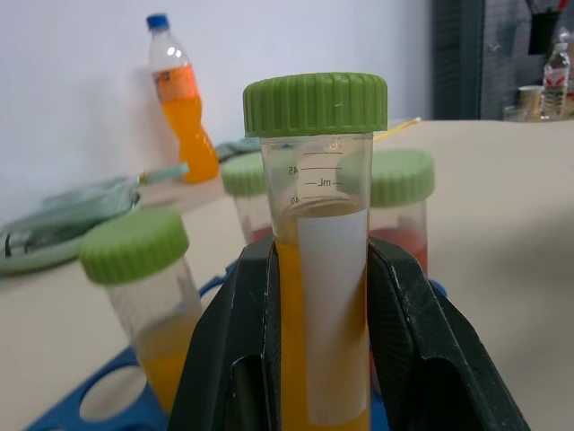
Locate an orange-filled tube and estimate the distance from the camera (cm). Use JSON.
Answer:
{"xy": [322, 296], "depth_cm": 8.2}

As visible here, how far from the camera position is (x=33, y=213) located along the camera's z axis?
50.7 centimetres

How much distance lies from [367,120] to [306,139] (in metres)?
0.013

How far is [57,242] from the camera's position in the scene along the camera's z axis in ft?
1.329

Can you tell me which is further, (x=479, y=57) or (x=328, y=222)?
(x=479, y=57)

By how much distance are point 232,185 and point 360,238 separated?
93 mm

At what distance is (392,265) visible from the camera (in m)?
0.077

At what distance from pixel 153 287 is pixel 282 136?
7.1 centimetres

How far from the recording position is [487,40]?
1058mm

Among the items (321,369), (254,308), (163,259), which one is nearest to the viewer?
(254,308)

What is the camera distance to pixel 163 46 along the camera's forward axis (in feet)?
1.680

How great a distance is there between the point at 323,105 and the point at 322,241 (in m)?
0.029

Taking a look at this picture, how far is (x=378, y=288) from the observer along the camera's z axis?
80 mm

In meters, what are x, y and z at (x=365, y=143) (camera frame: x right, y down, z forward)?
(0.017, -0.017, 0.079)

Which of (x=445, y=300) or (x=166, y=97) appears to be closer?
(x=445, y=300)

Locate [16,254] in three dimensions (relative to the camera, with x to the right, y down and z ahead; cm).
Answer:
(-31.3, 4.2, 40.0)

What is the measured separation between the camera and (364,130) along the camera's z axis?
0.243ft

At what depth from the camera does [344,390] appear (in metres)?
0.088
